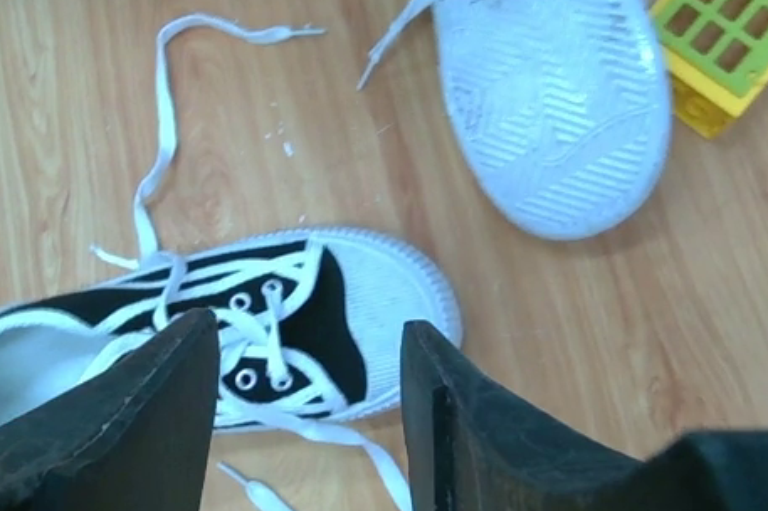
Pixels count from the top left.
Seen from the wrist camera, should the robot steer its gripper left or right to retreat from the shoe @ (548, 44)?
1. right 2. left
2
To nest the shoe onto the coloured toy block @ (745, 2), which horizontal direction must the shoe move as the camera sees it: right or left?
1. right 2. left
1
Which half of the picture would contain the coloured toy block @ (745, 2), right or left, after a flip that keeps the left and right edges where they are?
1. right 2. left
1
